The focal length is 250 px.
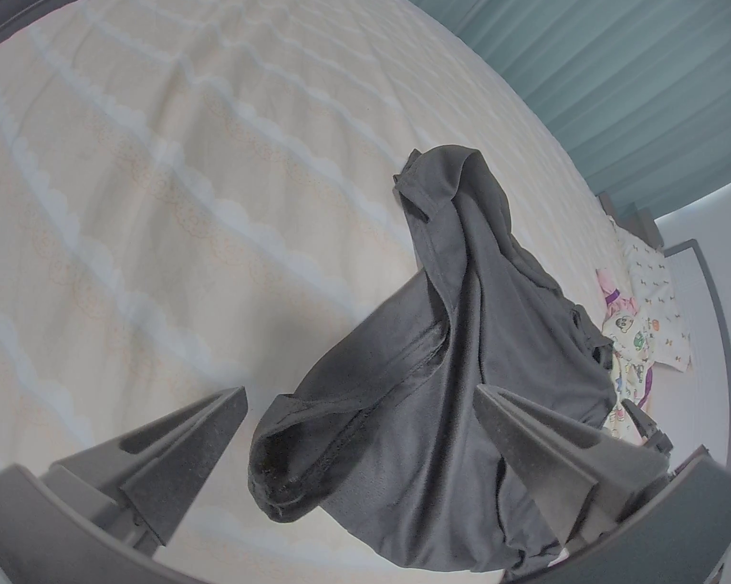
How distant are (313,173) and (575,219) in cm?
69.5

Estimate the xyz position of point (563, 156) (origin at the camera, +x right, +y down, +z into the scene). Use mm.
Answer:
(785, -511, 728)

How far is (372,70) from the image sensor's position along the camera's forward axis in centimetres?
24.9

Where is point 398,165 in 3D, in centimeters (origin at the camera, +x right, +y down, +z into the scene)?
(3.2, -11.9, 21.6)

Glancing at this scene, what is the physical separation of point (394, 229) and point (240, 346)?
0.140 m

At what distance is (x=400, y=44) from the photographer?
33.0 cm

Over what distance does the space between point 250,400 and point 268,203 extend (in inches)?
4.70

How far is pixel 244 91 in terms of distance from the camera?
154 millimetres

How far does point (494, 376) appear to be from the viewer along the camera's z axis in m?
0.202

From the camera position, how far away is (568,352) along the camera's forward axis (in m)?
0.279

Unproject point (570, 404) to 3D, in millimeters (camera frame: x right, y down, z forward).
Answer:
(284, 162, 272)

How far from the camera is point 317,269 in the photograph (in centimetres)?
15.5

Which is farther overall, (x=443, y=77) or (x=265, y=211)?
(x=443, y=77)

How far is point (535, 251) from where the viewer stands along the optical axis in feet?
1.043

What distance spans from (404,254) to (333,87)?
0.636 feet

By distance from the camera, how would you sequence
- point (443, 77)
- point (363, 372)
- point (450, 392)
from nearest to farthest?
point (363, 372)
point (450, 392)
point (443, 77)

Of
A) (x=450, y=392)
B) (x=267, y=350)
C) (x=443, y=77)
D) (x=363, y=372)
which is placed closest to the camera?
(x=267, y=350)

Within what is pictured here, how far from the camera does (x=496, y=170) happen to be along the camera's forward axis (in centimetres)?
32.8

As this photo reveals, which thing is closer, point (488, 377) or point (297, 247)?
point (297, 247)

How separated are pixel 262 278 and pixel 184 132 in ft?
0.392

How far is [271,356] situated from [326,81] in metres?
0.266

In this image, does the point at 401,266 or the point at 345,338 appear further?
the point at 401,266

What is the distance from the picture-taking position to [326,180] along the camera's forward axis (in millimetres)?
174
